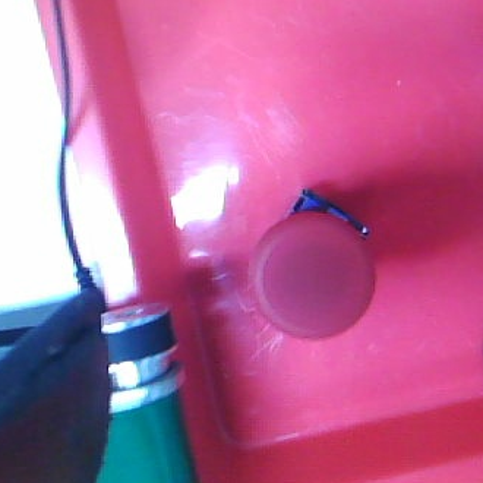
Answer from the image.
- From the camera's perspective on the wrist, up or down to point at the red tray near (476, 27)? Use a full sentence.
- In this camera frame, the fingers aim at the red tray once they move up.
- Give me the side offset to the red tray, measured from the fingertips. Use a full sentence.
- The side-to-side move that centers the gripper on the red tray is 0.069 m right.
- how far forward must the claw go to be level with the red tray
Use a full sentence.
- For the fingertips to be even with the red tray, the arm must advance 0.188 m.
